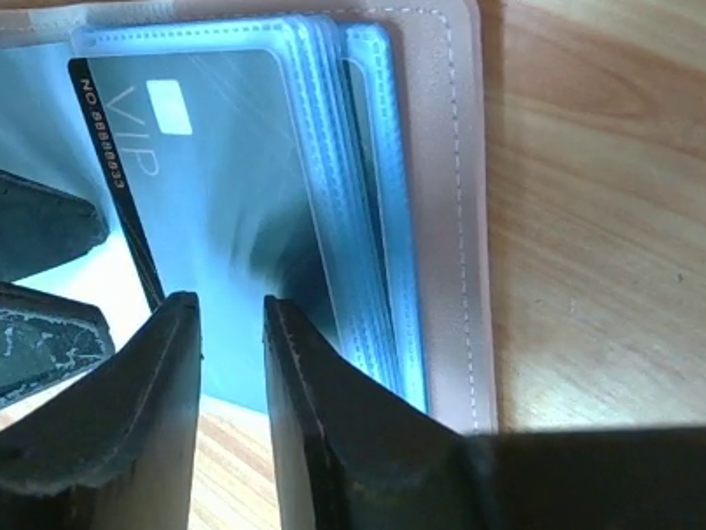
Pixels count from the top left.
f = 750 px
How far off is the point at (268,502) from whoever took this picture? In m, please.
~0.220 m
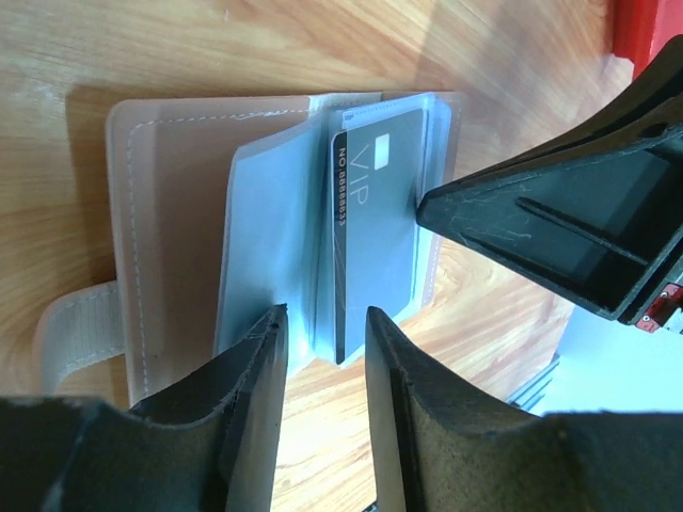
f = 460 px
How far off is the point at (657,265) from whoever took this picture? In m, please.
~0.158 m
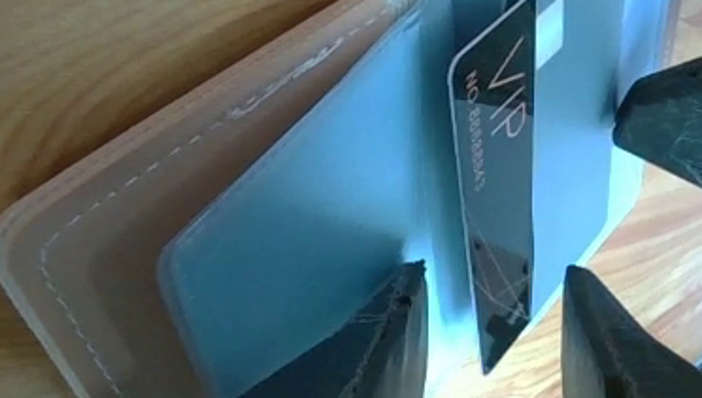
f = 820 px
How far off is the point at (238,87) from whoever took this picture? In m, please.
~0.106 m
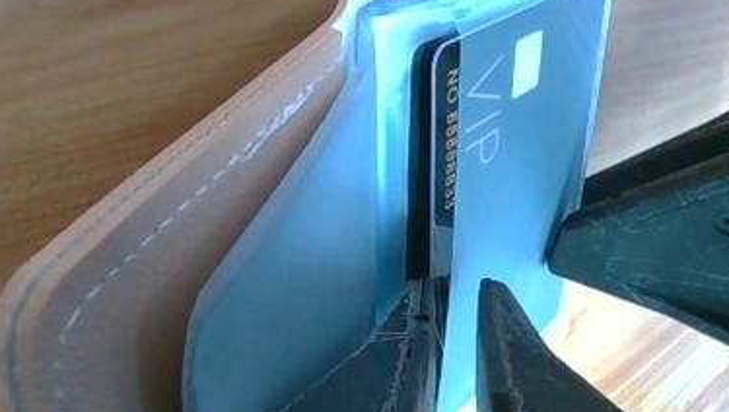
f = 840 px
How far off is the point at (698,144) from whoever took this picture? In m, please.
~0.176 m
